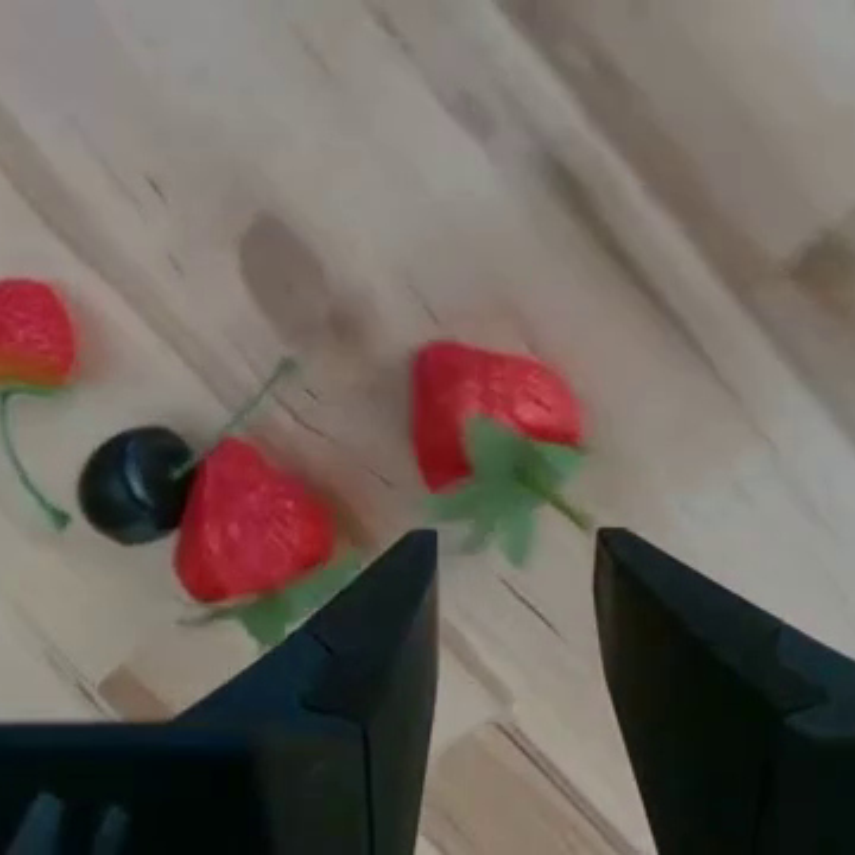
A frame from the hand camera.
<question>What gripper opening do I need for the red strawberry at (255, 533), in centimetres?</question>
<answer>3.0</answer>
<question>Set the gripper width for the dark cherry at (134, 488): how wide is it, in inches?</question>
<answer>0.9</answer>
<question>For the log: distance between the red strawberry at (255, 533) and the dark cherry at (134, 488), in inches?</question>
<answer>1.2</answer>
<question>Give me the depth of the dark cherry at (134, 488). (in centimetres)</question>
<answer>15.7</answer>
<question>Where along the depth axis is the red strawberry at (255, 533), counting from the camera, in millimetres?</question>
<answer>149</answer>
